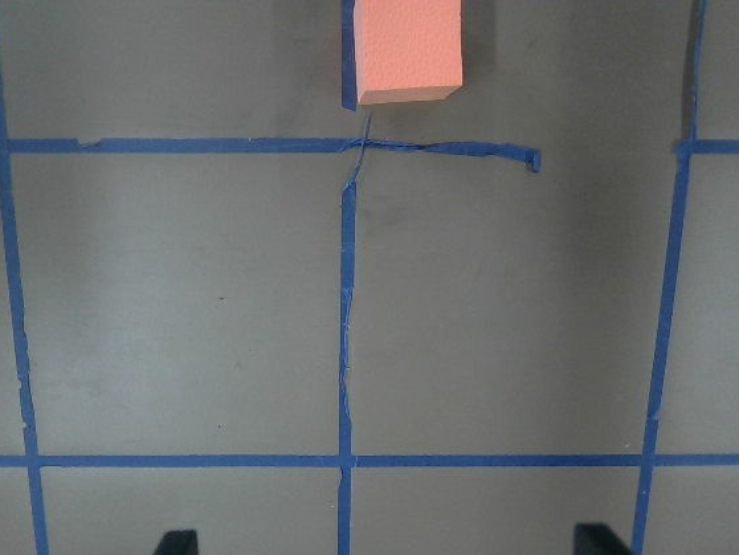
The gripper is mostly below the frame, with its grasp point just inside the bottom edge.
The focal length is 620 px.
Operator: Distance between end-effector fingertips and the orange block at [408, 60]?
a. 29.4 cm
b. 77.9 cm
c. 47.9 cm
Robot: a
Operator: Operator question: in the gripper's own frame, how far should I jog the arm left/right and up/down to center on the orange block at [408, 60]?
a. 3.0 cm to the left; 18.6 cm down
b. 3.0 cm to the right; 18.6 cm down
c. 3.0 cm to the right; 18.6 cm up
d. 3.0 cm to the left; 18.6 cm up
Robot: c
